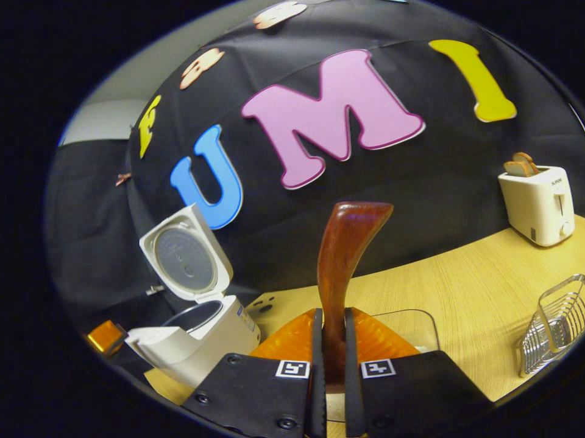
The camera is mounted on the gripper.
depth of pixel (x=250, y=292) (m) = 0.68
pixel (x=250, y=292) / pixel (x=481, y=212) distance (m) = 0.80
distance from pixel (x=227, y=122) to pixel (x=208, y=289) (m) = 0.50
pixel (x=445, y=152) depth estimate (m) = 0.29
